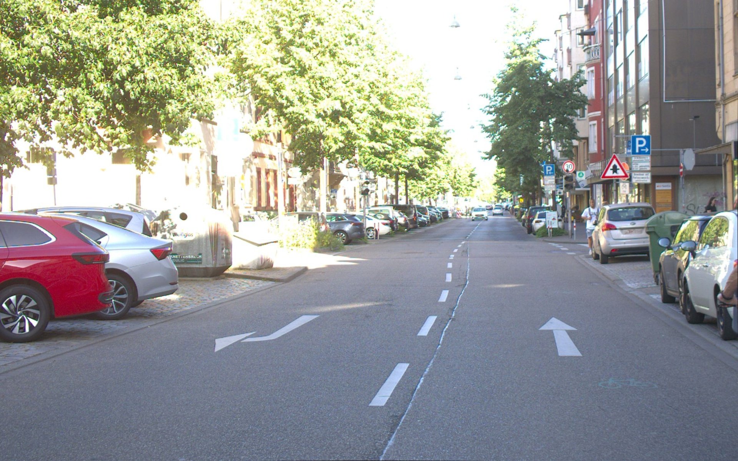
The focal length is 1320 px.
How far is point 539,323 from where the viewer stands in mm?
18043

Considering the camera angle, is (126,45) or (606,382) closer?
(606,382)

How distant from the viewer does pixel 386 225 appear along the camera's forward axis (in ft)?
217

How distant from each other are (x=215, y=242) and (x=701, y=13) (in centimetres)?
3777

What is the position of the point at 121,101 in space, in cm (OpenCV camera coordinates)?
(-539, -271, 2896)

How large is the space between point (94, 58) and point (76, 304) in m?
9.43

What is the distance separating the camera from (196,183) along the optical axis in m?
53.7

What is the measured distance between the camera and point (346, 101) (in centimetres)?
5827

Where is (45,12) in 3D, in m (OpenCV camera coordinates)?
(-5.58, -3.69, 22.93)

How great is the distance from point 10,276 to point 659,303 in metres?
11.3

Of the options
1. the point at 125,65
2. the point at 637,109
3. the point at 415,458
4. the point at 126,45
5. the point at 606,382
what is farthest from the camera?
the point at 637,109

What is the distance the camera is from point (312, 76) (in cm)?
4896

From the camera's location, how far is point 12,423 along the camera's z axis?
9.34 m

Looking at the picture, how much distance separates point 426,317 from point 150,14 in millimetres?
9023

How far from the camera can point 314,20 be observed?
163 feet

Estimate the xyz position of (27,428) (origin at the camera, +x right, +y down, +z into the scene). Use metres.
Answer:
(-2.35, 1.40, 9.16)

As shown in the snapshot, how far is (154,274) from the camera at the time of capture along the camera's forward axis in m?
18.1

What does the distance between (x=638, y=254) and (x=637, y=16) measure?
39.1 metres

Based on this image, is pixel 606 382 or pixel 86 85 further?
pixel 86 85

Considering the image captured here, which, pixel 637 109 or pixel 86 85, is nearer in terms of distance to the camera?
pixel 86 85

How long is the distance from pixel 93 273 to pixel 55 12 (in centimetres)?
879

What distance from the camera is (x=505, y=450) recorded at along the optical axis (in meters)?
8.51

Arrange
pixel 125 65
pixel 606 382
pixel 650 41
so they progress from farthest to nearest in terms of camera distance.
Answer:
pixel 650 41
pixel 125 65
pixel 606 382
